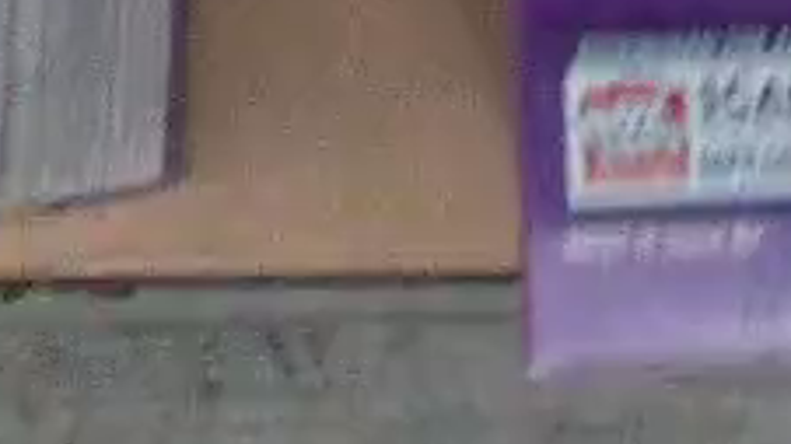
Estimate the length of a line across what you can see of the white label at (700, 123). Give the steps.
Actual size ~ 1.5 cm
Endpoints: (697, 33), (703, 200)
Apparent size = sqrt((703 - 697)**2 + (200 - 33)**2) = 167 px
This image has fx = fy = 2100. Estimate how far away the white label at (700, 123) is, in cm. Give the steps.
Distance = focal length * actual size / apparent size = 2100 * 1.5 / 167 = 18.9 cm
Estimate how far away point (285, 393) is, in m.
0.457
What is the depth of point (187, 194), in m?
0.390
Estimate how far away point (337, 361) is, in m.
0.458
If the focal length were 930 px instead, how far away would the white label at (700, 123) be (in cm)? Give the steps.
Distance = focal length * actual size / apparent size = 930 * 1.5 / 167 = 8.4 cm
